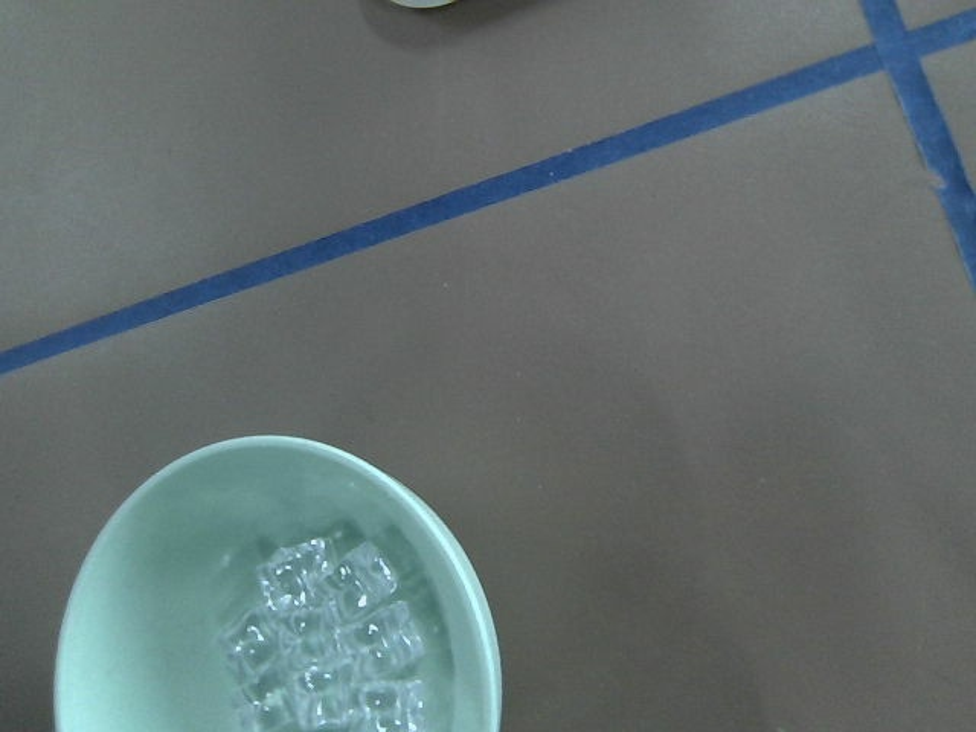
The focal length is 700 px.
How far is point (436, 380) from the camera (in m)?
0.250
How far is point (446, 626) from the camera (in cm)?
23.1
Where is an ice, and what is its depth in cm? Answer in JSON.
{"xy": [385, 641], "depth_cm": 23.3}
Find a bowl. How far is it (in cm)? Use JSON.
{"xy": [168, 575], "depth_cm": 23.3}
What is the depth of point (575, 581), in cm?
22.7
